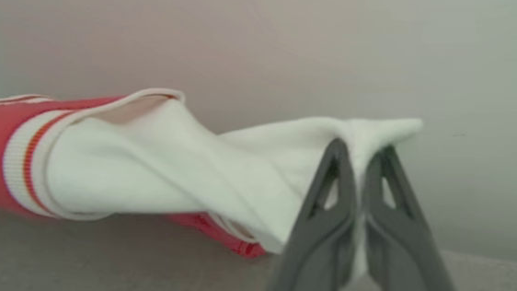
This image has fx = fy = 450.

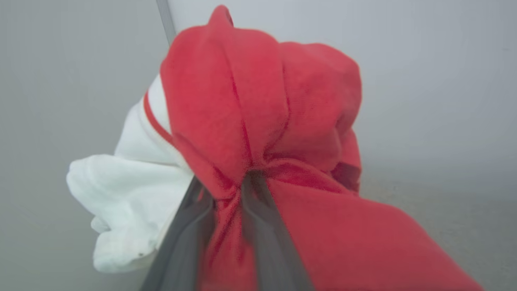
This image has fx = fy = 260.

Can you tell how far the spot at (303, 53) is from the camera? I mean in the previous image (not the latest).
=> Roughly 34.1 cm.
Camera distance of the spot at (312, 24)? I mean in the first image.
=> Roughly 32.2 cm.
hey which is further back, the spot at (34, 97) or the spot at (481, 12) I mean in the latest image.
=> The spot at (481, 12).
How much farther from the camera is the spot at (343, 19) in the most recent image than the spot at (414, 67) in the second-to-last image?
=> 11.3 cm.
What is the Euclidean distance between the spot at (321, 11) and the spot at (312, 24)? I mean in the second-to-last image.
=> Roughly 1.3 cm.
